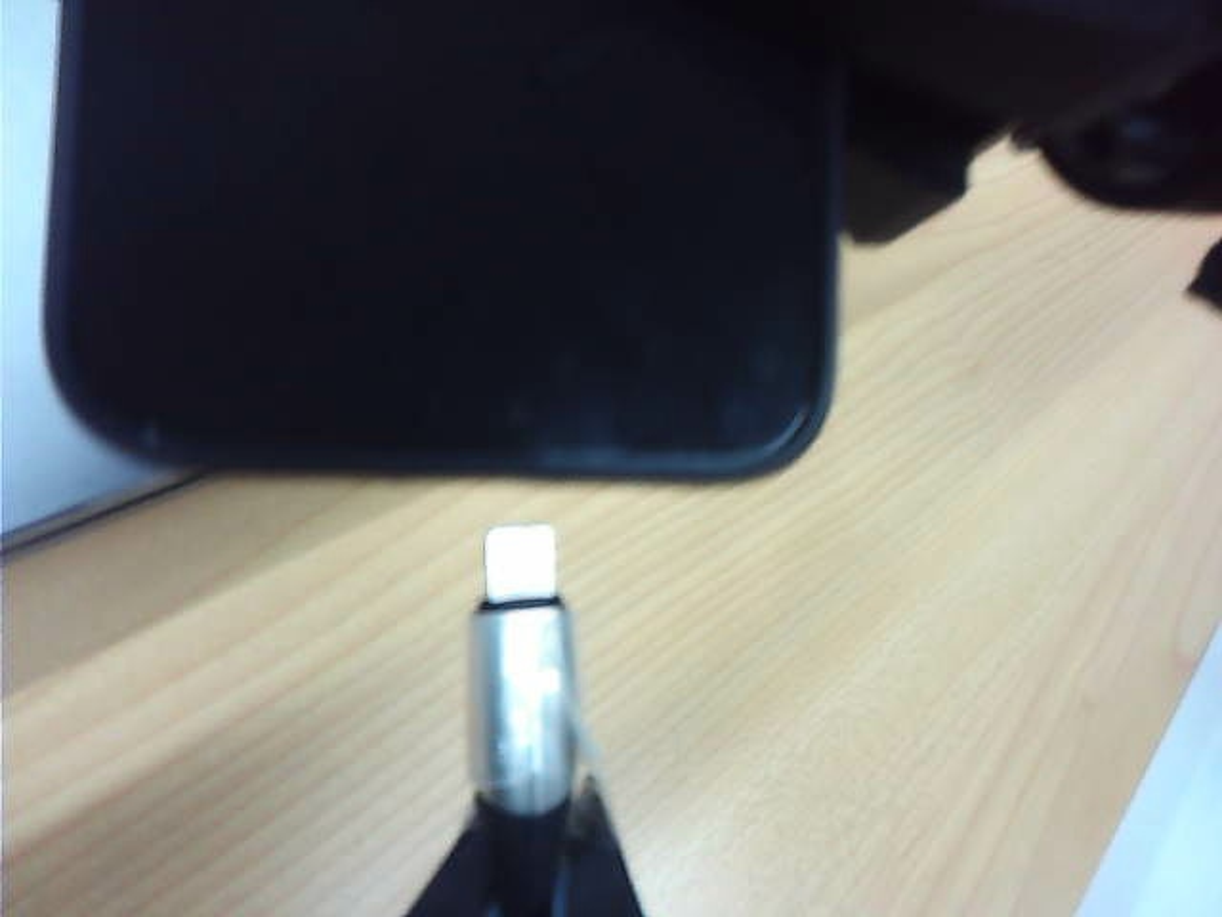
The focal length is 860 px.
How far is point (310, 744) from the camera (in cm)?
15.5
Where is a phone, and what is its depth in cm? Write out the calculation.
Position in the image: (442, 230)
Edges: (49, 231), (837, 243)
Apparent size = sqrt((837 - 49)^2 + (243 - 231)^2) = 788 px
Actual size ≈ 7.8 cm
Depth = focal length * actual size / apparent size = 860 * 7.8 / 788 = 8.5 cm
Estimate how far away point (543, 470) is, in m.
0.089
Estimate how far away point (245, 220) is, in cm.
8.2
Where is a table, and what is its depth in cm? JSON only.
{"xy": [858, 631], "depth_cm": 23.7}
